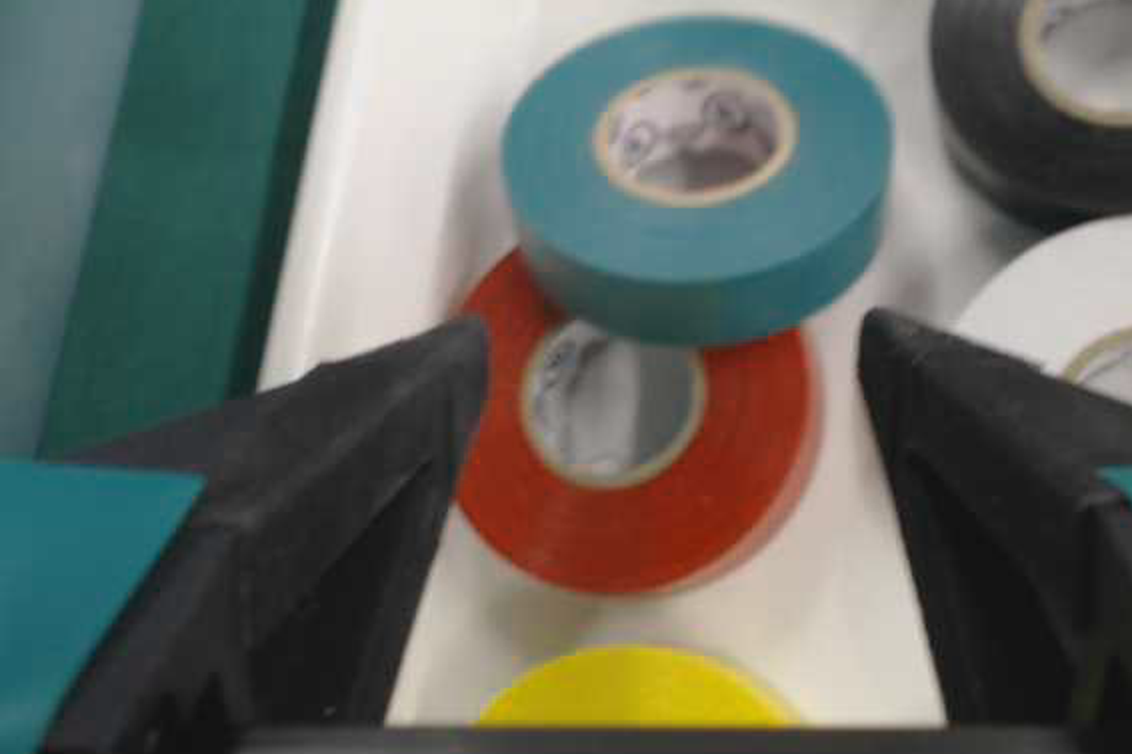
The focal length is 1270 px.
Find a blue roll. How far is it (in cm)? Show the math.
Pixel: (695, 163)
Edge pixels: (507, 182), (887, 182)
Span in pixels = 887 - 507 = 380 px
Physical span ≈ 6.6 cm
Depth = focal length × physical span / span in pixels = 1270 × 6.6 / 380 = 22.1 cm
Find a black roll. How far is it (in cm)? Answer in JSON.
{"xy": [1055, 165], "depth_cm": 22.2}
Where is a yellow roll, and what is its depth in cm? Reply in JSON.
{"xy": [607, 685], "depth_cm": 22.2}
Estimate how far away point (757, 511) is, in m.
0.222
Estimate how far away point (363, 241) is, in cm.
24.2
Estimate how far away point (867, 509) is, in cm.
23.5
